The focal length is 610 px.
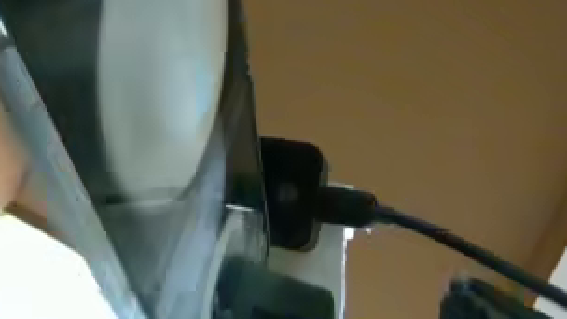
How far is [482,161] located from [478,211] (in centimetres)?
7.7

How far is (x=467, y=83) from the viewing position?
0.932 metres

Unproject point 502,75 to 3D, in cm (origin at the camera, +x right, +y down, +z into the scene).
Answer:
(30.7, -12.3, 93.1)

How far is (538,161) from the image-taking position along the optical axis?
965 mm

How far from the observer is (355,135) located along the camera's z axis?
3.107ft

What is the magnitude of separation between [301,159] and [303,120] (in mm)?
689

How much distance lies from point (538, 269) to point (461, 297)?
37.87 inches

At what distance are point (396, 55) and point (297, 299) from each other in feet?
2.506

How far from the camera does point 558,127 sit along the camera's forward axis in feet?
3.131

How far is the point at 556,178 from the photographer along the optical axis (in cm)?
97.3

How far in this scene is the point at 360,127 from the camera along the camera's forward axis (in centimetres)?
94.4

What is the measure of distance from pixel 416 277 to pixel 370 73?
0.323 meters

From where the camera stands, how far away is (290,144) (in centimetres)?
25.6

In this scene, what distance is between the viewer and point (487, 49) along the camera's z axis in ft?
3.019

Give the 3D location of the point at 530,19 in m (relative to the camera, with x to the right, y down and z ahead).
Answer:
(0.342, -0.200, 0.913)

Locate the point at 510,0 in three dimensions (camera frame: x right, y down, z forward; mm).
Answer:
(314, -226, 905)

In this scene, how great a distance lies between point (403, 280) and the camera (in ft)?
3.307

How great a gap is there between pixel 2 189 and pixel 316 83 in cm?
47.5
